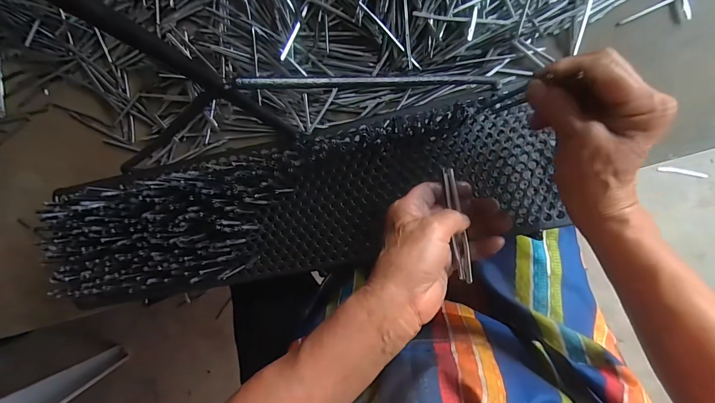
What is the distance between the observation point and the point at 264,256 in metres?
0.389

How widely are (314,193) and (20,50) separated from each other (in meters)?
0.531

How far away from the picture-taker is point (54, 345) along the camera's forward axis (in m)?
1.249

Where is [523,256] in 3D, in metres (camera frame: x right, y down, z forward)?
(0.201, 0.067, 0.433)

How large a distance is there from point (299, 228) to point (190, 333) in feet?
2.896

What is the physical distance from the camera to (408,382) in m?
0.276

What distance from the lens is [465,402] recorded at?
26.6cm

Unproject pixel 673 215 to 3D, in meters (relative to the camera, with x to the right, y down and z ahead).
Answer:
(0.767, 0.035, 0.864)

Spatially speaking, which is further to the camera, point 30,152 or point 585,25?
point 30,152

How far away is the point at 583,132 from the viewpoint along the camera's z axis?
24.3cm

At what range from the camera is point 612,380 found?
1.167 feet

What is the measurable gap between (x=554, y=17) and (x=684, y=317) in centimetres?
33.5

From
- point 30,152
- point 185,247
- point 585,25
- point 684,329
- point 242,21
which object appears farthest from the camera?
point 30,152

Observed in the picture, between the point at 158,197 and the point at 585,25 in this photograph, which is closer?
the point at 158,197

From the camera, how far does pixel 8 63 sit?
0.544m

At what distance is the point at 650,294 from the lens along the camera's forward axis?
25.5cm

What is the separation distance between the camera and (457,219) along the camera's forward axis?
11.44 inches

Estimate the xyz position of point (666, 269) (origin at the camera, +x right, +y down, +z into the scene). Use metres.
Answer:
(0.215, 0.047, 0.248)

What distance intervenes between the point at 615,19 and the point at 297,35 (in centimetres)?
37.4

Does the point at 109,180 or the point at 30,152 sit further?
the point at 30,152

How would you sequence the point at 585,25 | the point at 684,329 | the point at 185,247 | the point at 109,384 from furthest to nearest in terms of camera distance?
the point at 109,384, the point at 585,25, the point at 185,247, the point at 684,329

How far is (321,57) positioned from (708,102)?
1.455ft

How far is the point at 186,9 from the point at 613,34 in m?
0.540
